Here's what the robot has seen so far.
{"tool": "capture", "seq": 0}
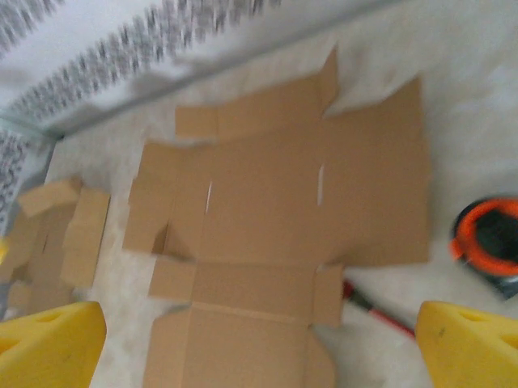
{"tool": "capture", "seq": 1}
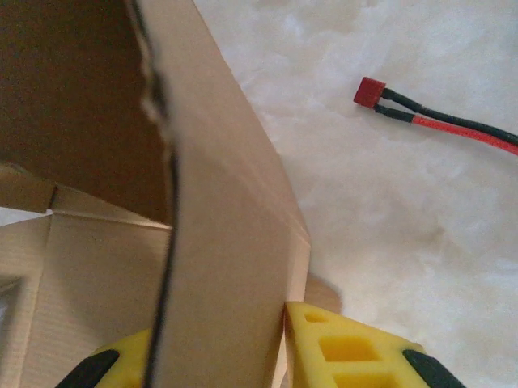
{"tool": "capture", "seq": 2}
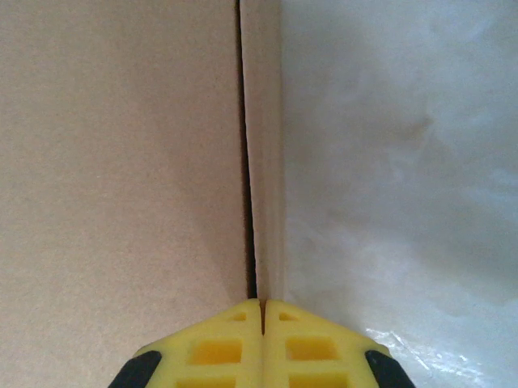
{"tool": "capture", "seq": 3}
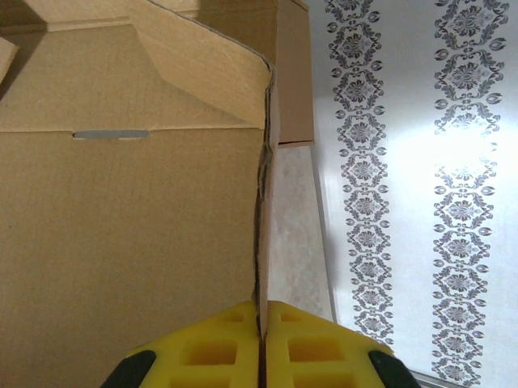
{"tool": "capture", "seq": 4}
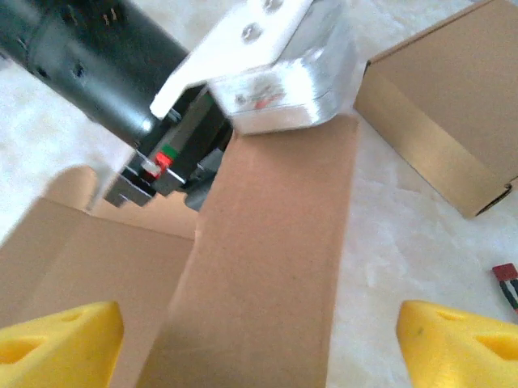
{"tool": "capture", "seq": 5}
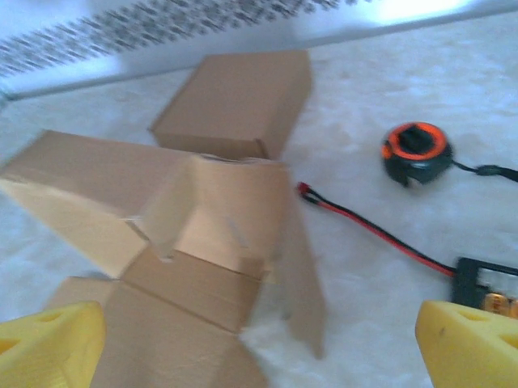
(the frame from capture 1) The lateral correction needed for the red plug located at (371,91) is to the right.
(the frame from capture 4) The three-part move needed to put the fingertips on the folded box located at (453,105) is 153 millimetres to the right, 30 millimetres up and 185 millimetres forward.
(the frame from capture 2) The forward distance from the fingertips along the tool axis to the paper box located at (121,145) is 55 millimetres.
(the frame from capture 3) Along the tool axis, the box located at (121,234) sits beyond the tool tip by 52 millimetres.
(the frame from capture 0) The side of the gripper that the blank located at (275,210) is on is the right.
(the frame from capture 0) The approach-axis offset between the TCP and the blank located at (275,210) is 219 millimetres.
